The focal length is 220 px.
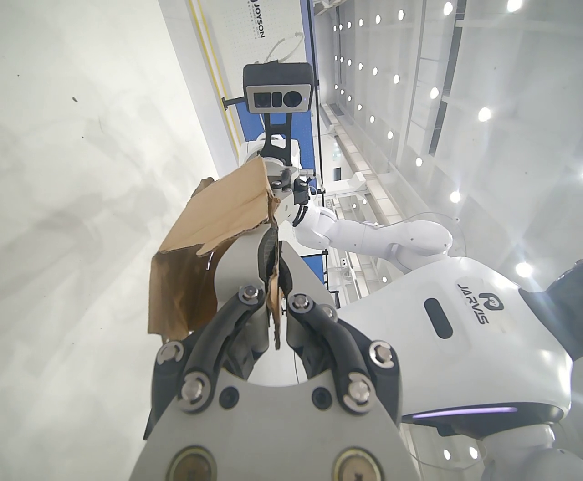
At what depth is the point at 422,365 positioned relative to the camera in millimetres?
316

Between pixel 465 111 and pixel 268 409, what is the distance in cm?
580.6

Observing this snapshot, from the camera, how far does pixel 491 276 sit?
358 mm

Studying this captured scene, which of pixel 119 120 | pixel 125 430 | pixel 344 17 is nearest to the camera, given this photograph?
pixel 125 430

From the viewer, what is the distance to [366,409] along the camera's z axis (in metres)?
0.052

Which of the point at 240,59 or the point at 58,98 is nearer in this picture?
the point at 58,98

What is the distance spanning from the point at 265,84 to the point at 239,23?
288.1 centimetres

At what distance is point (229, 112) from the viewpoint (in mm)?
2759

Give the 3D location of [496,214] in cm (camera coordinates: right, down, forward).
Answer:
(390.7, -54.3, 367.3)

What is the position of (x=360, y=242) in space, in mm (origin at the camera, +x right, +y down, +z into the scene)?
(215, -5, 568)

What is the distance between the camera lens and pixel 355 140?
7065 mm

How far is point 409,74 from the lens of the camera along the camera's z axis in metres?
4.808

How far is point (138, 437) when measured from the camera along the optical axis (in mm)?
261

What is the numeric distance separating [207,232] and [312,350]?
0.275ft

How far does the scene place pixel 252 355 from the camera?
9.1 cm

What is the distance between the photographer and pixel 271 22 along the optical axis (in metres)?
2.080

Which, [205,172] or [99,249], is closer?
[99,249]

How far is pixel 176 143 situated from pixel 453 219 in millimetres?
5695

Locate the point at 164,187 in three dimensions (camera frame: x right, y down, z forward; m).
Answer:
(-0.210, -0.105, 0.397)

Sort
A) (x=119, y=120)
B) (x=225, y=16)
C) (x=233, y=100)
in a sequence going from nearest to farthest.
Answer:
(x=119, y=120), (x=225, y=16), (x=233, y=100)

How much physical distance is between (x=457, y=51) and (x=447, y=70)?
34.1 cm

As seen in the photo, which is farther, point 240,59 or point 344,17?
point 344,17

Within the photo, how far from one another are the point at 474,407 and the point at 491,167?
511.6cm
